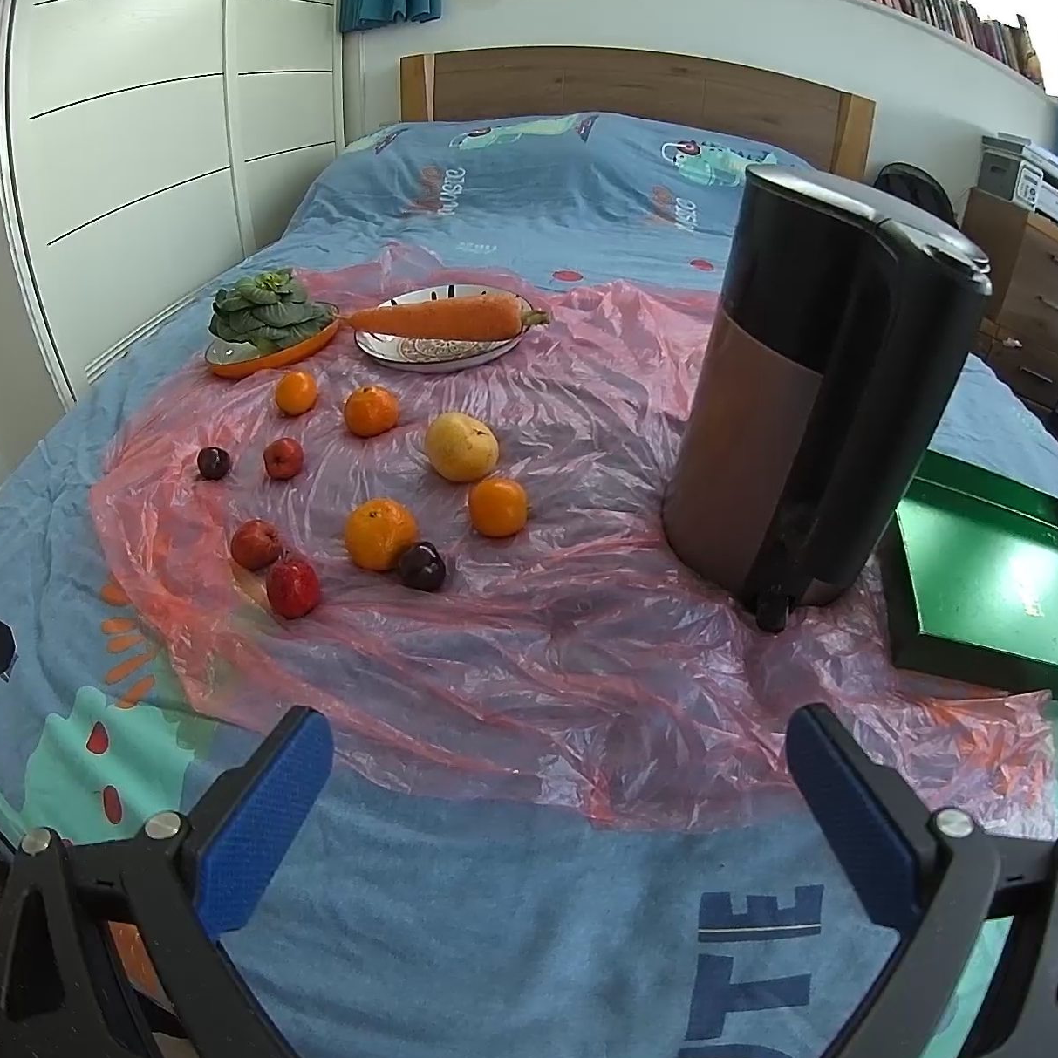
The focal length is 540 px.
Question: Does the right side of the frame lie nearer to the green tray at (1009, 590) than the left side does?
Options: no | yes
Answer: yes

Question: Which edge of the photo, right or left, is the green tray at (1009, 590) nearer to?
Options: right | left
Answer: right

